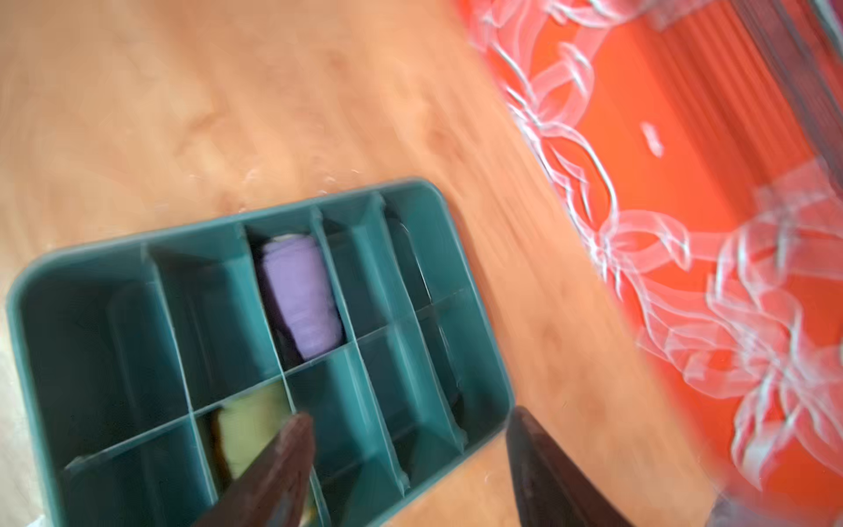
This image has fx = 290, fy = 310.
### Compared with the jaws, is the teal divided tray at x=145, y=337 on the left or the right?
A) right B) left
B) left

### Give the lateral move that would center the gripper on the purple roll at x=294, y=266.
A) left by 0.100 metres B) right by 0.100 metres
A) left by 0.100 metres

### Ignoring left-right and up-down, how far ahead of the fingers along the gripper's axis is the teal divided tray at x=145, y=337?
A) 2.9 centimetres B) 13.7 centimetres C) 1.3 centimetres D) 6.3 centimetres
B) 13.7 centimetres

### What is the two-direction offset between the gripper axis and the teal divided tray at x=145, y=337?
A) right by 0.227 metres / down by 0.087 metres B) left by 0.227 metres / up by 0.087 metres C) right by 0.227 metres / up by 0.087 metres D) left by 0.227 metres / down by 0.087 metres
D) left by 0.227 metres / down by 0.087 metres

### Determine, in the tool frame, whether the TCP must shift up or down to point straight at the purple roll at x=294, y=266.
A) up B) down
B) down

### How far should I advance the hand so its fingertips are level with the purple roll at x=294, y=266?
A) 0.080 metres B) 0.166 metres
B) 0.166 metres

